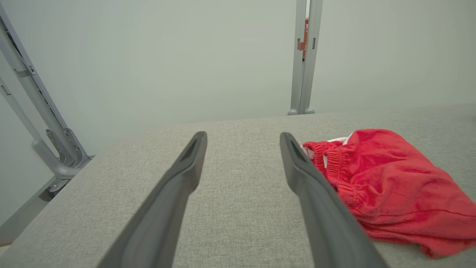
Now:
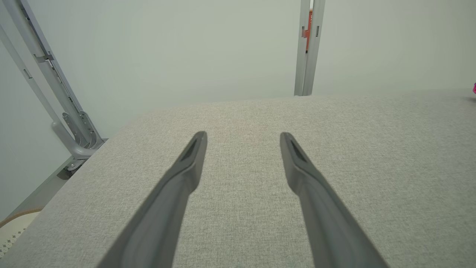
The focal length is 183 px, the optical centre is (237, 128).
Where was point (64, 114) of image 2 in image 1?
[47, 130]
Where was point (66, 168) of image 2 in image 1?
[48, 189]
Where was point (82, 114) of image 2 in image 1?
[67, 130]
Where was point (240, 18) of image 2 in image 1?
[232, 29]
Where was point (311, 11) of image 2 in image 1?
[307, 20]
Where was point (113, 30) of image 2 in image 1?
[97, 43]
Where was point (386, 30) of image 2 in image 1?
[387, 40]
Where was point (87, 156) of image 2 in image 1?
[72, 175]
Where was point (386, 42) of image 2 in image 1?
[387, 52]
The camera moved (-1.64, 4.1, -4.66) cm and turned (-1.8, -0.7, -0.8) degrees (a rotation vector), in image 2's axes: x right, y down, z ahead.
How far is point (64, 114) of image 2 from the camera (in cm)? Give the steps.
Same point in image 1: (47, 130)
Lens distortion: too large to triangulate
Depth by eye ≈ 82.5 cm
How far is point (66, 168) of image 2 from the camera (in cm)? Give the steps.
Same point in image 1: (48, 189)
Lens distortion: too large to triangulate
Depth by eye ≈ 77.0 cm
